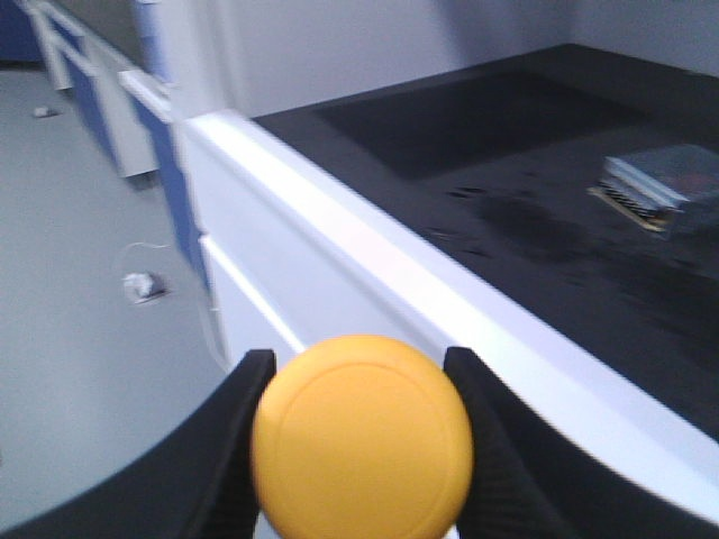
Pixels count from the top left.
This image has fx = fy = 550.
Is pixel <676, 519> or pixel <201, 42> the nearer one?
Pixel <676, 519>.
From the camera's point of view, is pixel <57, 310> more than 1 meter away?
Yes.
Seen from the camera, which is farther off, pixel <612, 481> or pixel <37, 252>?
Pixel <37, 252>.
Which is closer: pixel <155, 252>, pixel <42, 323>?
Pixel <42, 323>.
Estimate the distance that separates pixel <155, 252> and pixel <37, 252>.
About 0.44 meters.
How much is the distance from pixel <201, 42> to pixel <57, 310>?
About 1.44 meters.
